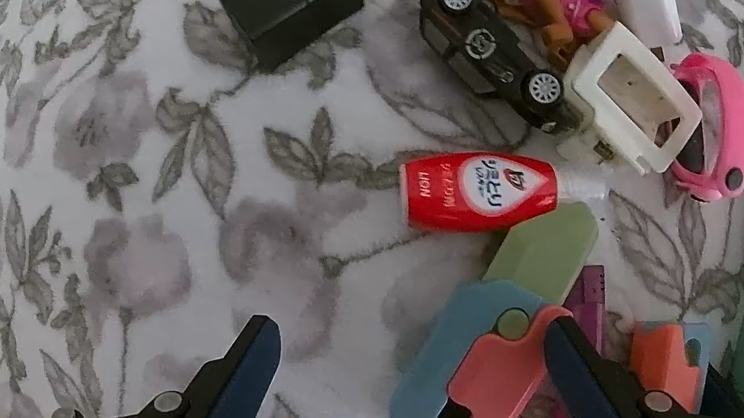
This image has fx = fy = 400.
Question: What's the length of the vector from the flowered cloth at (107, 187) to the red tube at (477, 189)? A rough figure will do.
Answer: Approx. 16 cm

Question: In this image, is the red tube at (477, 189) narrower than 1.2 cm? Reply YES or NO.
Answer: NO

